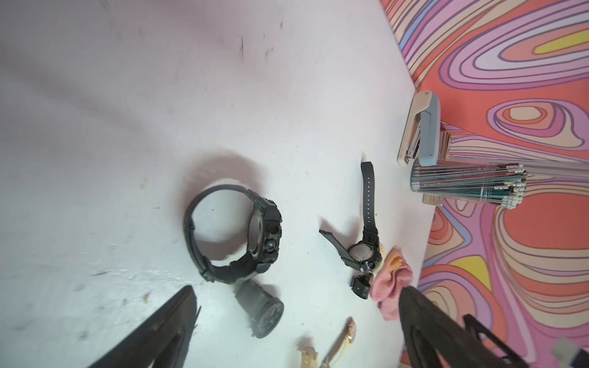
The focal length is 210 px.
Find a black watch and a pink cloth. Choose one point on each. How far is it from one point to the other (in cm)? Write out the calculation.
Black watch: at (264, 230), depth ~ 16.0 cm
Pink cloth: at (393, 277), depth ~ 46.6 cm
Offset in the image plane ~ 29.8 cm
Depth offset = 46.6 - 16.0 = 30.6 cm
Distance = sqrt(offset in the image plane**2 + depth offset**2) = sqrt(29.8**2 + 30.6**2) = 42.7 cm
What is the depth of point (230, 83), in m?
0.172
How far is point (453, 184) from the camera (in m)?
0.452
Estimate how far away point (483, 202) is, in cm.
43.2
